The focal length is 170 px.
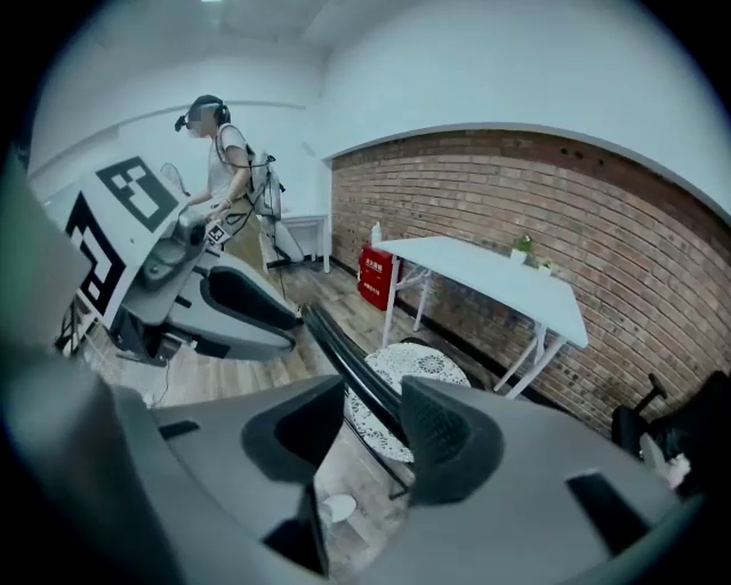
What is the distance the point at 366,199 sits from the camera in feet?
5.234

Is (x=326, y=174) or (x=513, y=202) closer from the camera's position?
(x=513, y=202)

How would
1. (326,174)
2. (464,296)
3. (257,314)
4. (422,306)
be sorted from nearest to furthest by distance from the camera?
(257,314) → (464,296) → (422,306) → (326,174)

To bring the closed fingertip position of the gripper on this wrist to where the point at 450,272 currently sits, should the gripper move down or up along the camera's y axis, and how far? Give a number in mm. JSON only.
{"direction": "up", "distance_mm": 110}

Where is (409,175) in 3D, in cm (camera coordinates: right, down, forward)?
(29.1, -87.3, 114.9)

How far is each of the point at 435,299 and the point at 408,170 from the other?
3.341 ft

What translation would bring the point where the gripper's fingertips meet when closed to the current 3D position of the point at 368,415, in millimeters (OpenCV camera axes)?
(-1, 311, 330)

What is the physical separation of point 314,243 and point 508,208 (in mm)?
2129

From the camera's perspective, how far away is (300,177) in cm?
184.8

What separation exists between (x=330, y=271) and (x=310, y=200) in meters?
0.986

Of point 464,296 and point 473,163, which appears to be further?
point 464,296

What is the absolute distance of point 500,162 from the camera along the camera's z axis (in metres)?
0.667

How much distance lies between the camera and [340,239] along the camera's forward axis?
215.6cm

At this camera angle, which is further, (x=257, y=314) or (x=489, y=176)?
(x=489, y=176)

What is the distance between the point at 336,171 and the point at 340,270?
1262 mm

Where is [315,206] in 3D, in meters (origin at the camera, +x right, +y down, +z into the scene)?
(-0.739, -1.126, 2.110)

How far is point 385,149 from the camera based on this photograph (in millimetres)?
1230

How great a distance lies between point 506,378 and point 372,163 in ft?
6.484

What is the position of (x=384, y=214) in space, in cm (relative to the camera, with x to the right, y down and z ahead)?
(11.9, -67.9, 145.7)

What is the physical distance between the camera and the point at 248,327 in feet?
0.361

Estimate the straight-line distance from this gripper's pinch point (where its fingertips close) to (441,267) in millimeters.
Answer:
522

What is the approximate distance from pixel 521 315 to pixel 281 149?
9.057 ft

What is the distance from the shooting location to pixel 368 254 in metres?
1.477

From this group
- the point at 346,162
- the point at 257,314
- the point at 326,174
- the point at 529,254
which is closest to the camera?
the point at 257,314

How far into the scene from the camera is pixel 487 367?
1023 millimetres

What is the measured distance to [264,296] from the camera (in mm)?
163

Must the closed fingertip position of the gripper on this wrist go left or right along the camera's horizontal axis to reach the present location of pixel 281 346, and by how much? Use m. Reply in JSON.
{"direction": "left", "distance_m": 0.065}
